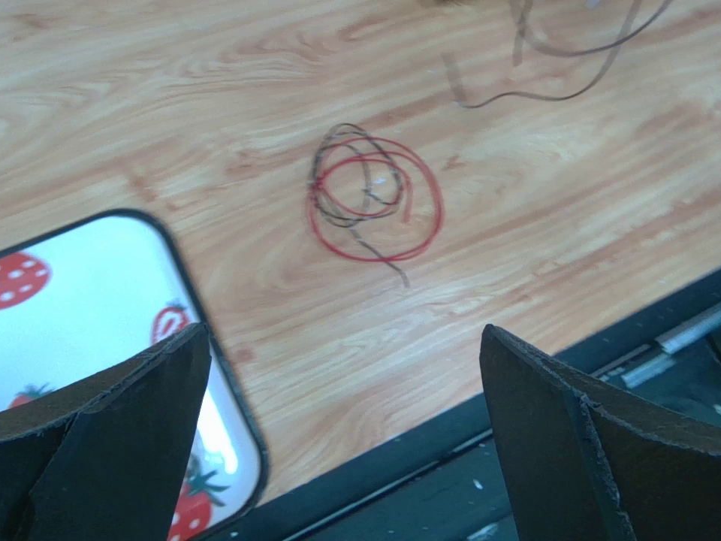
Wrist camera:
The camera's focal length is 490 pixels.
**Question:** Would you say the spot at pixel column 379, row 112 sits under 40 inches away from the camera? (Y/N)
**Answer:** Y

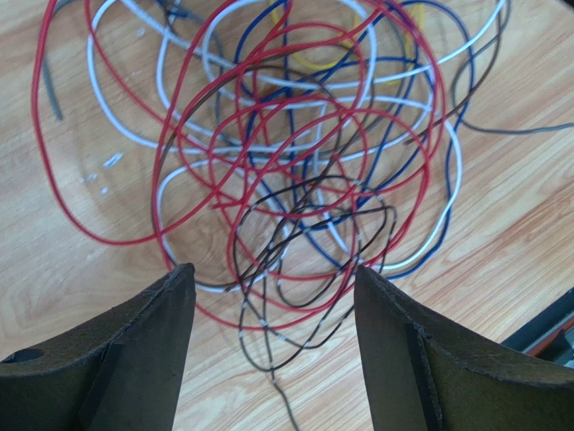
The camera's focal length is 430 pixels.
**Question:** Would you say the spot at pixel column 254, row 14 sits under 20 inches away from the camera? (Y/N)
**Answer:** Y

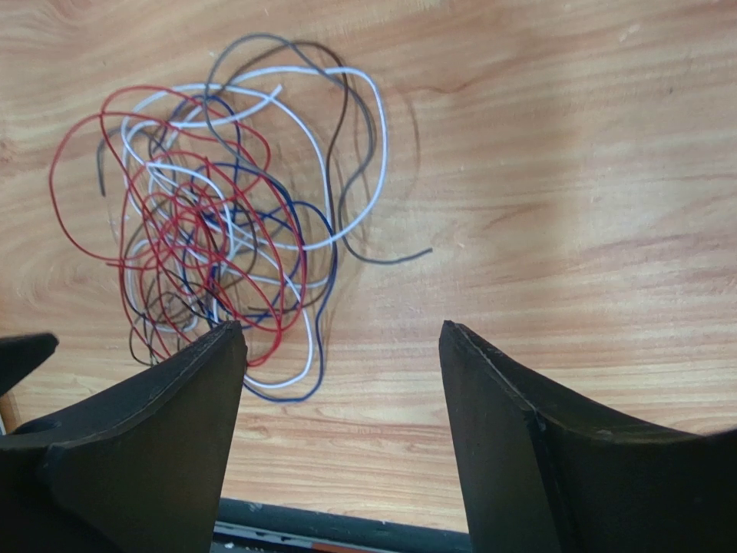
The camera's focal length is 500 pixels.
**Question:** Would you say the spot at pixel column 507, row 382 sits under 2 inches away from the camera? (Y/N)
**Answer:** N

